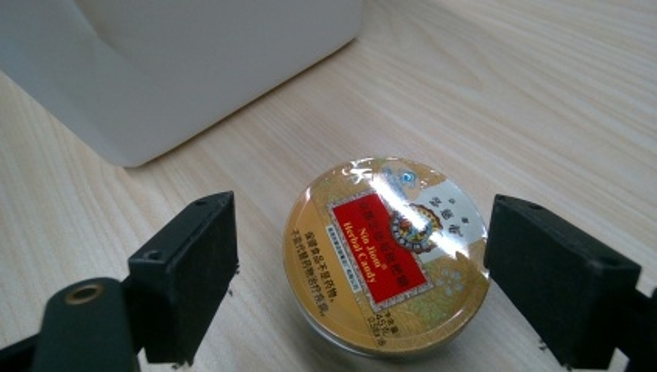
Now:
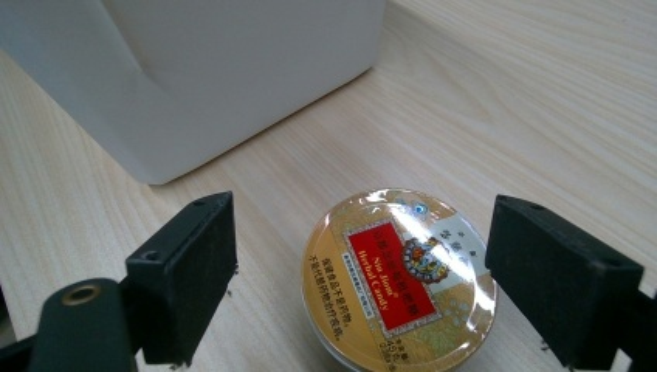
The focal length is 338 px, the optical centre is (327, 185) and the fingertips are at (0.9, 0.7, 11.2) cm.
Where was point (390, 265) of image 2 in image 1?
[377, 236]
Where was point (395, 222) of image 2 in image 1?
[382, 191]
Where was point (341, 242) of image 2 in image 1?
[325, 215]
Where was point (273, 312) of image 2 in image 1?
[257, 292]
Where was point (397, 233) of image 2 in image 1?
[384, 202]
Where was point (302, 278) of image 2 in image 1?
[284, 253]
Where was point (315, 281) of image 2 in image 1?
[297, 256]
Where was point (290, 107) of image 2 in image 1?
[271, 82]
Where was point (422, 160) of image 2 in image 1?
[410, 130]
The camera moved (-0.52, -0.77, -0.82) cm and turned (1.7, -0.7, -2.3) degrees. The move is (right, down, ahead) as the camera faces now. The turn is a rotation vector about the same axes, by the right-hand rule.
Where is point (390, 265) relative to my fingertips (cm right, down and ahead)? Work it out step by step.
In image 1: (377, 236)
Lens distortion: small
Corrected for the turn = (377, 236) rotated by (-1.7, 0.7, 2.3) degrees = (379, 248)
Disparity in y = 248 − 265 = -17 px
Pixels from centre = 248 − 185 = 63 px
Depth = (focal length × move down − pixels from centre × move ahead) ÷ disparity = (338 × (-0.77) − 63 × (-0.82)) ÷ (-17) = (-260.26 − (-51.66)) ÷ (-17) = -208.6 ÷ (-17) = 12.3 cm
Right of the camera = (x − centre x) × depth ÷ focal length = (390 − 327) × 12.3 ÷ 338 = 2.3 cm
Down from the camera = (y − centre y) × depth ÷ focal length = (265 − 185) × 12.3 ÷ 338 = 2.9 cm
Offset = (right, down, depth) − fingertips = (2.3, 2.9, 12.3) − (0.9, 0.7, 11.2) = (1.4, 2.2, 1.1) cm
Between the fingers? no
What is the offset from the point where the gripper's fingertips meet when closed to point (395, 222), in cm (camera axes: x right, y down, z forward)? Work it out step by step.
In image 1: (382, 191)
Lens distortion: small
Corrected for the turn = (382, 191) rotated by (-1.7, 0.7, 2.3) degrees = (386, 203)
Disparity in y = 203 − 222 = -19 px
Pixels from centre = 203 − 185 = 18 px
Depth = (focal length × move down − pixels from centre × move ahead) ÷ disparity = (338 × (-0.77) − 18 × (-0.82)) ÷ (-19) = (-260.26 − (-14.76)) ÷ (-19) = -245.5 ÷ (-19) = 12.9 cm
Right of the camera = (x − centre x) × depth ÷ focal length = (395 − 327) × 12.9 ÷ 338 = 2.6 cm
Down from the camera = (y − centre y) × depth ÷ focal length = (222 − 185) × 12.9 ÷ 338 = 1.4 cm
Offset = (right, down, depth) − fingertips = (2.6, 1.4, 12.9) − (0.9, 0.7, 11.2) = (1.7, 0.7, 1.7) cm
Between the fingers? maybe
